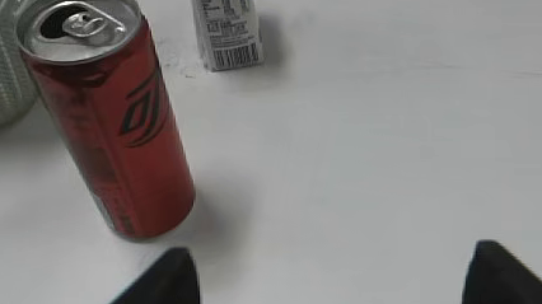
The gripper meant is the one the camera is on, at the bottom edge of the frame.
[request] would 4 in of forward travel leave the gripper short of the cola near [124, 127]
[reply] Yep
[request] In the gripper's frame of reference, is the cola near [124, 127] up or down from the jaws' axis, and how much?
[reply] Down 1.2 in
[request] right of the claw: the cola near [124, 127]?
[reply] Nope
